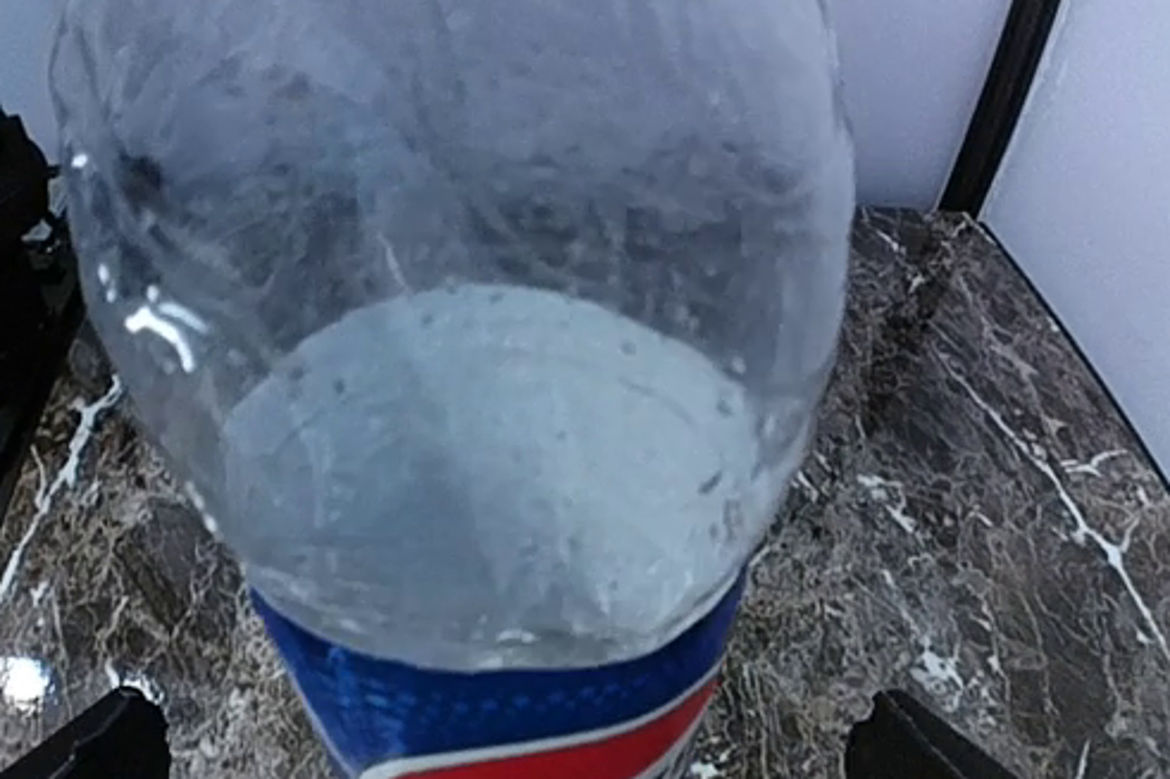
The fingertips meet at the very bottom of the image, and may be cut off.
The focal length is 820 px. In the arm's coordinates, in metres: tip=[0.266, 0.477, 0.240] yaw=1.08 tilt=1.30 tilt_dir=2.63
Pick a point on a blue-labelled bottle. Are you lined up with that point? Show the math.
Blue-labelled bottle: pixel (461, 177)
Spot straight below the gripper: (511, 749)
Error right in the picture ~ -0.009 m
Error up in the picture ~ 0.004 m
Picture right, in the arm's axes = (cos(yaw), sin(yaw)) = (cos(1.08), sin(1.08)) = (0.471, 0.882)
Picture up, in the arm's axes = (-sin(yaw), cos(yaw)) = (-0.882, 0.471)
Move = error right * picture right + error up * picture up = -0.009 * (0.471, 0.882) + 0.004 * (-0.882, 0.471) = (-0.008, -0.006) m
Target = tip + move = (0.266, 0.477) + (-0.008, -0.006) = (0.258, 0.471) m
Length of the move = sqrt((-0.008)**2 + (-0.006)**2) = 0.010 m
Lined up (within 0.02 m)? 0.010 < 0.02, so yes
